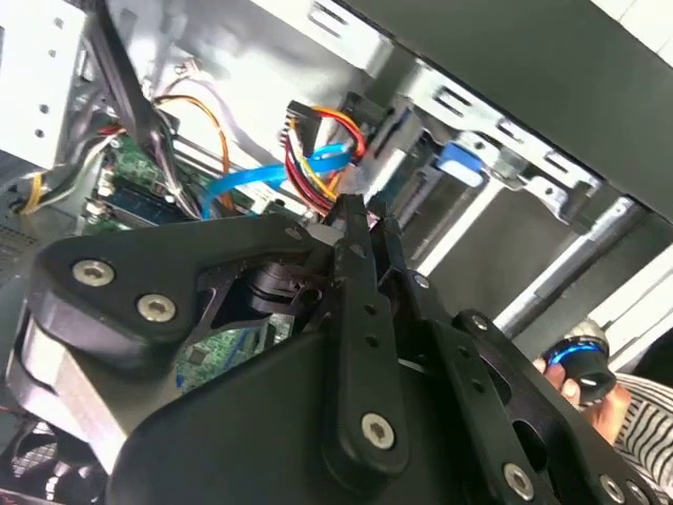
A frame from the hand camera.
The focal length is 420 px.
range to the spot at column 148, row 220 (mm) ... 301
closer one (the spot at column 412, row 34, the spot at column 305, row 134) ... spot at column 412, row 34
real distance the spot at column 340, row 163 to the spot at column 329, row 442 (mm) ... 174
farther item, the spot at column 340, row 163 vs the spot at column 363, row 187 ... spot at column 340, row 163
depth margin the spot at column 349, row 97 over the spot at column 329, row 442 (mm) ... 204
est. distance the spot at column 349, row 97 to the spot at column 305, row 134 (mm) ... 106
